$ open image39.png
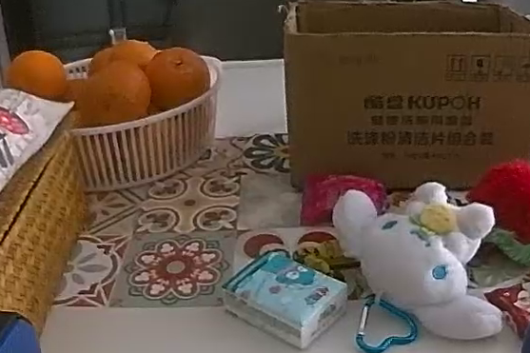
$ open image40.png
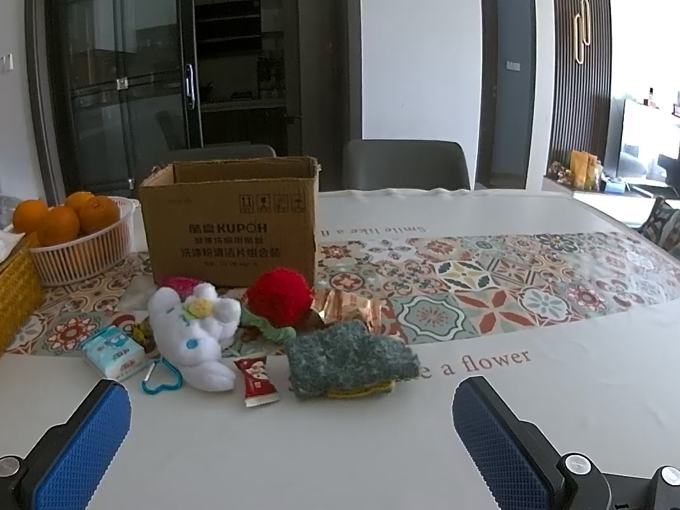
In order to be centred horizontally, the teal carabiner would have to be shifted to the right.
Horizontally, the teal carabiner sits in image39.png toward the right.
